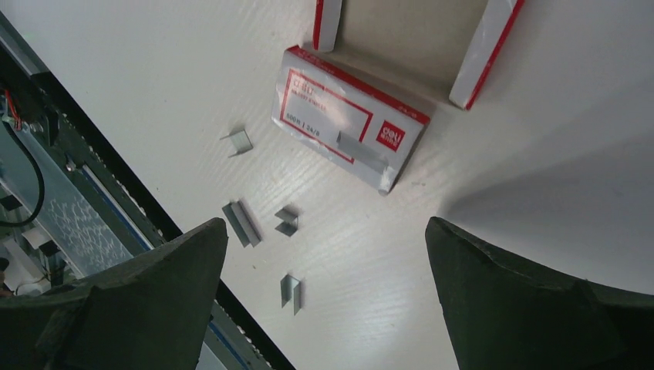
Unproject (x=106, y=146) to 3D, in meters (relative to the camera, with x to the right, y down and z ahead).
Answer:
(-0.227, -0.040, 0.334)

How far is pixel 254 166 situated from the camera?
20.9cm

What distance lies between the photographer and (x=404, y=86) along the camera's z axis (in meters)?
0.131

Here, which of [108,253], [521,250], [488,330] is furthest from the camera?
[108,253]

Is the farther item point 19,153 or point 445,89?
point 19,153

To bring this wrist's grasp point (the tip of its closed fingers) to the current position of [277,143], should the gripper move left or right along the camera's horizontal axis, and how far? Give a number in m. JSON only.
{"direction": "left", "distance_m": 0.028}

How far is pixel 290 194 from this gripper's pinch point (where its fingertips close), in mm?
60

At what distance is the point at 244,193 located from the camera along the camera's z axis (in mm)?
230

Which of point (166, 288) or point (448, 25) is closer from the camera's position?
point (166, 288)

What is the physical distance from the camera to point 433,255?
139mm

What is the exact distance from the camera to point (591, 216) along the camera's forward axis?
0.118m

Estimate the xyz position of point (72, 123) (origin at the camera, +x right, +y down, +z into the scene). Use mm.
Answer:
(-264, -63, 337)

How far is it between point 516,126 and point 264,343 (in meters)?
0.325

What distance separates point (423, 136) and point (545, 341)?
8.8 centimetres

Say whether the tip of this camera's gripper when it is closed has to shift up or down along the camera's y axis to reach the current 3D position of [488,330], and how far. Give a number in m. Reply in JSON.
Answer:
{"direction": "down", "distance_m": 0.024}

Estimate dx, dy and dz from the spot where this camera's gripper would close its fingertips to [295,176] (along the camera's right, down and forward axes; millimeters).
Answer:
(-18, -22, 43)

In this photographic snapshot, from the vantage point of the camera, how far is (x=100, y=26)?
230mm

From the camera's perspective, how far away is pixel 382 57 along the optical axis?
0.429ft

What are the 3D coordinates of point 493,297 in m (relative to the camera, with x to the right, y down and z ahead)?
(0.044, 0.030, 0.089)

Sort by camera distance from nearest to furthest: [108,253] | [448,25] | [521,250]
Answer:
[448,25] < [521,250] < [108,253]

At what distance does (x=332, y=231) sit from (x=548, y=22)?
14.1cm

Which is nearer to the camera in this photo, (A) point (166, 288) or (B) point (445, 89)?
(A) point (166, 288)

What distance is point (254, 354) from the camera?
36.5 cm

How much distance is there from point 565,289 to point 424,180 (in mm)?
82

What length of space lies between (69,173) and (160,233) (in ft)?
0.553

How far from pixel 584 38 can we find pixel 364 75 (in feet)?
0.241

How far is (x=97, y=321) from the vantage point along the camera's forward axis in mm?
65
